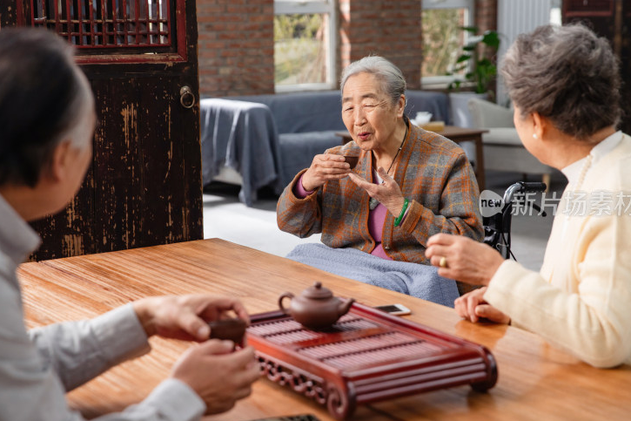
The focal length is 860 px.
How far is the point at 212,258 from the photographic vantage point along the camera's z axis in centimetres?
244

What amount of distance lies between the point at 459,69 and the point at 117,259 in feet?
24.1

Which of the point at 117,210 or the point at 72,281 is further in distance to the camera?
the point at 117,210

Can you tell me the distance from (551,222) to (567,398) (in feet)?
16.5

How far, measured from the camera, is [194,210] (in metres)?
3.32

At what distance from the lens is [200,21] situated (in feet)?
26.2

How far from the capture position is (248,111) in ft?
23.2

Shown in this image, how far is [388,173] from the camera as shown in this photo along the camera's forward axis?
9.05 ft

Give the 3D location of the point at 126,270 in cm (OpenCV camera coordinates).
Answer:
(-50, 16, 231)

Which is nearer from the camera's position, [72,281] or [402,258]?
[72,281]

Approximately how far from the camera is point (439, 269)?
1562mm

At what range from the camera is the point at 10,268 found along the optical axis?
1014 mm

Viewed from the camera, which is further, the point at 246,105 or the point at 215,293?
the point at 246,105

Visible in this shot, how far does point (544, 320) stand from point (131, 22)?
210 centimetres

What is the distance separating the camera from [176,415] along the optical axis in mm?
1111

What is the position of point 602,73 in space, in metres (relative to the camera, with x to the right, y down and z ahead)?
(0.51, -0.24, 1.53)

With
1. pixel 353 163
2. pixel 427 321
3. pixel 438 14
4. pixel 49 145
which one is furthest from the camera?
pixel 438 14

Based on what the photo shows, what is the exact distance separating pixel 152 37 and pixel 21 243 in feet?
7.20

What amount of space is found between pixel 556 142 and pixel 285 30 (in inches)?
291

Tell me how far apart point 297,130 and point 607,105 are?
682 centimetres

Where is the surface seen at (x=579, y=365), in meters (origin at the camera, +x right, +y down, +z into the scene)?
(0.46, 0.27, 1.49)

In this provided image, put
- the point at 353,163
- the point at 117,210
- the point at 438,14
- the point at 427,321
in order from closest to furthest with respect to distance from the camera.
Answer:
the point at 427,321
the point at 353,163
the point at 117,210
the point at 438,14

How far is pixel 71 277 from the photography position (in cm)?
223
